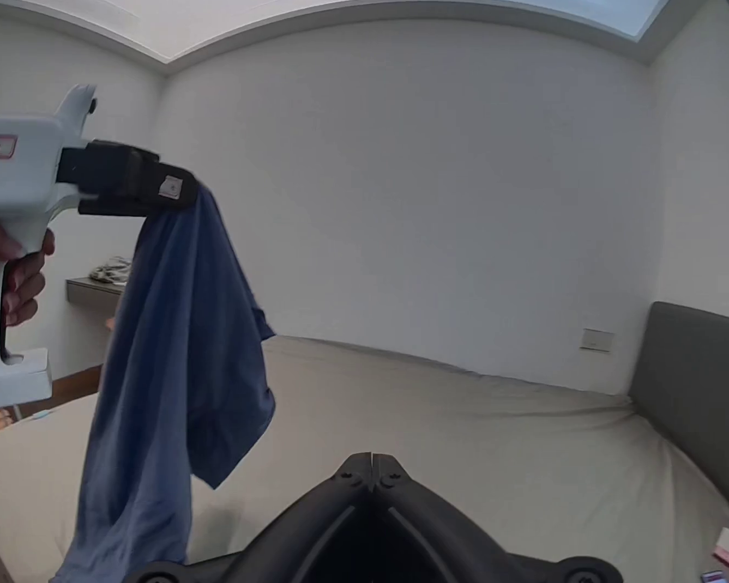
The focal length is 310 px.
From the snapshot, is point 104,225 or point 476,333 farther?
point 104,225

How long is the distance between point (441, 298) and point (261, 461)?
1051mm

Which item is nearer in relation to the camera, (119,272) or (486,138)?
(486,138)

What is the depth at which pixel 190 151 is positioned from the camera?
1762 millimetres

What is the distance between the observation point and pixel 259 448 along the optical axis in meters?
0.645

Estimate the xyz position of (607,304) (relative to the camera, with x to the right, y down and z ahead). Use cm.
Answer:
(114.1, 2.8, 117.1)

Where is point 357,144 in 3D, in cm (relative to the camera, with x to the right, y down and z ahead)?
(-3.6, -74.3, 146.0)

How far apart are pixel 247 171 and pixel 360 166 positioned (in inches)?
26.60

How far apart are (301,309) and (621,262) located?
64.14 inches

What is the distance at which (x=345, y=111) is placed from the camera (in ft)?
4.803

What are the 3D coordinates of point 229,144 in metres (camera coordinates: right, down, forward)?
(-0.813, -0.920, 1.668)

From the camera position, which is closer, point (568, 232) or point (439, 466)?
point (439, 466)

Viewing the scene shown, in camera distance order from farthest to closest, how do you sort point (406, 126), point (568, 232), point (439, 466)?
point (406, 126), point (568, 232), point (439, 466)

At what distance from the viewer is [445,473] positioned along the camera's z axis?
24.47 inches

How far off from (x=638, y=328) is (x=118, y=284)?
268.5 cm

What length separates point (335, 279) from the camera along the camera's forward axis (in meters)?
1.538

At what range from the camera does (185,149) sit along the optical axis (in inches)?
69.90

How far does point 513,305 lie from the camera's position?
1.309 metres

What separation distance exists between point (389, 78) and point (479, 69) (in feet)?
1.511

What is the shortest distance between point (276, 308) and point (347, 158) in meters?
0.870

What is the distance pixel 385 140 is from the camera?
1422 millimetres

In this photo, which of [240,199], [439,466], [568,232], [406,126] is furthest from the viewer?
[240,199]

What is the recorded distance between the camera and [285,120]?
1.559m
